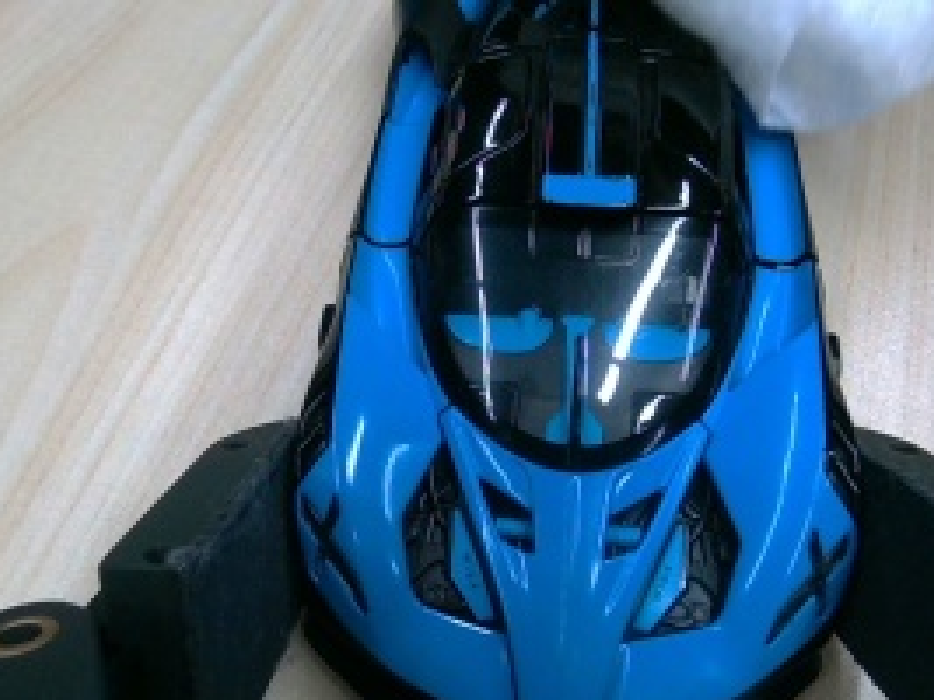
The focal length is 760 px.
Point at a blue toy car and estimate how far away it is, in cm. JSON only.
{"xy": [575, 512], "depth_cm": 7.8}
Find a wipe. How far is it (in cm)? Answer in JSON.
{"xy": [827, 61], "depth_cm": 10.1}
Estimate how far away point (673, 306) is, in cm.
8.9
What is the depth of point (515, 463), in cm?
8.0
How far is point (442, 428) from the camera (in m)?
0.08
